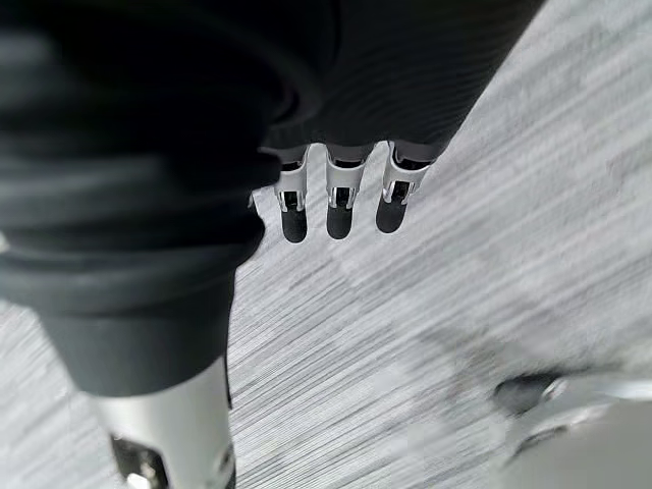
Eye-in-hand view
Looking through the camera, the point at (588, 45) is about 526 millimetres away.
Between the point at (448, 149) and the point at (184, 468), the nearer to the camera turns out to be the point at (184, 468).
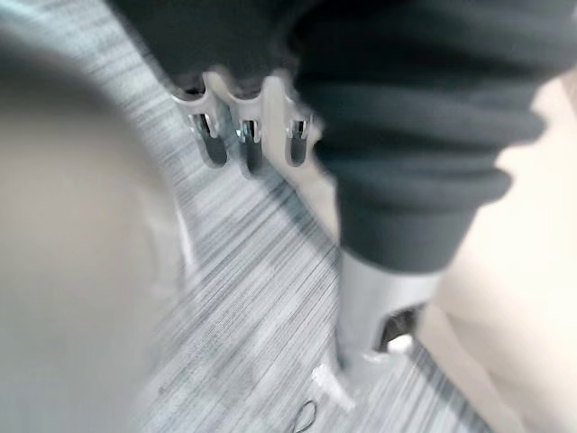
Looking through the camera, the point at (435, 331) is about 596 millimetres away.
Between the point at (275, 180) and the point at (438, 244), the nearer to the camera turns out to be the point at (438, 244).
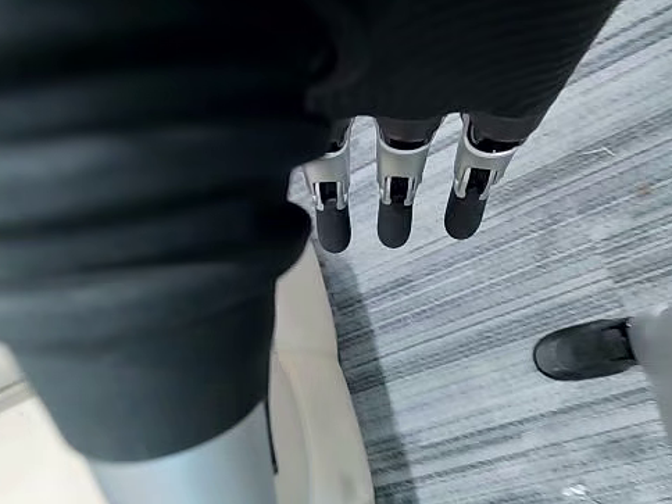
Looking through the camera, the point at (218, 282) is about 56 millimetres away.
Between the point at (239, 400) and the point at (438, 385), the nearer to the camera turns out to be the point at (239, 400).
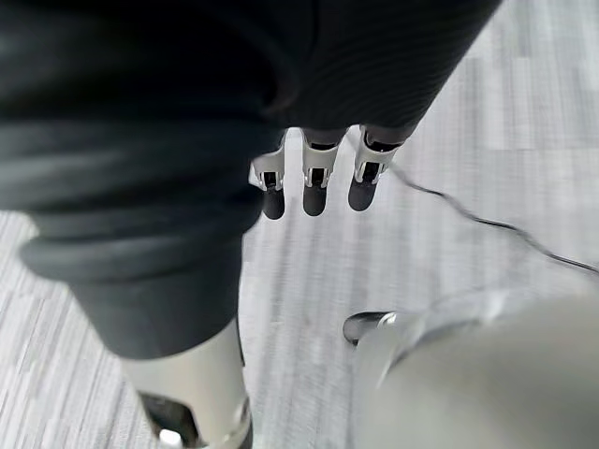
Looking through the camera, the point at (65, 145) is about 42 millimetres away.
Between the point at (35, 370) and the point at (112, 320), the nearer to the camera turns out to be the point at (112, 320).
